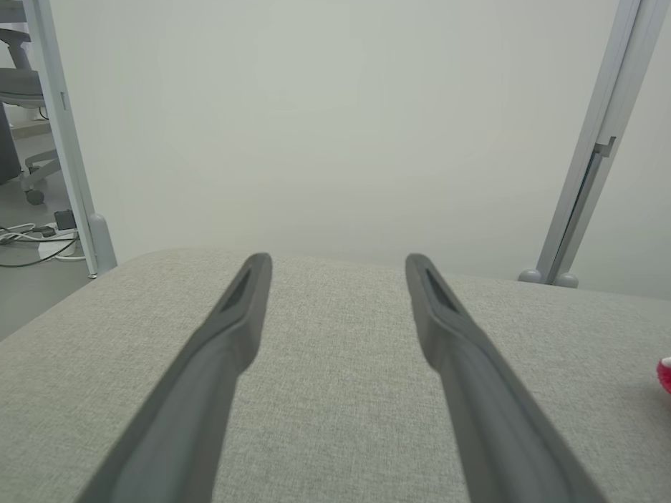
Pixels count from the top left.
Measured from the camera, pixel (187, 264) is 43 centimeters away.
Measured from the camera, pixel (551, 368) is 27 centimeters away.
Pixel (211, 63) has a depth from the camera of 63 centimeters.
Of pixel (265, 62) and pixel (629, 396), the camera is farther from pixel (265, 62).
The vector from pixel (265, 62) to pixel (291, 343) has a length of 52 centimeters.
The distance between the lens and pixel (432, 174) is 63 centimeters.
